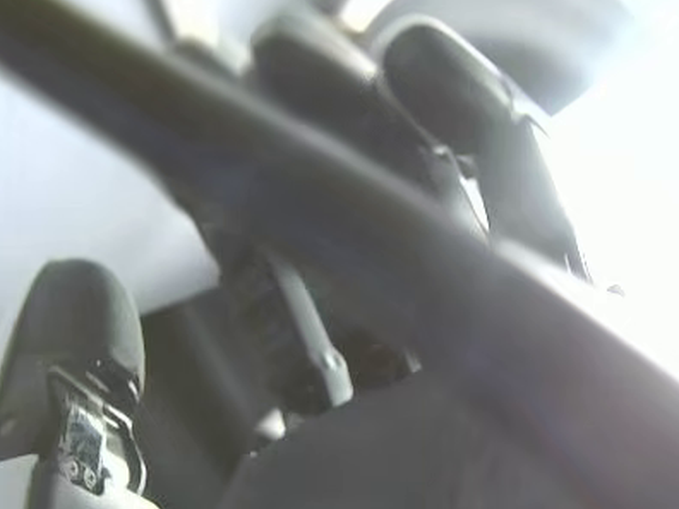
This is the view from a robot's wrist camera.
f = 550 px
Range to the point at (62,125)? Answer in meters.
0.321 m from the camera.
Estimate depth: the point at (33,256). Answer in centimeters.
It's roughly 45.2 cm from the lens.
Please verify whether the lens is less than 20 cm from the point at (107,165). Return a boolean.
False
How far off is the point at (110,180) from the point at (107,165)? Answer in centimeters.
roughly 2.3 cm
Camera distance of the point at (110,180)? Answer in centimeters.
Its depth is about 40.8 cm.
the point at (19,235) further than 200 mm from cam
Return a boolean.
True
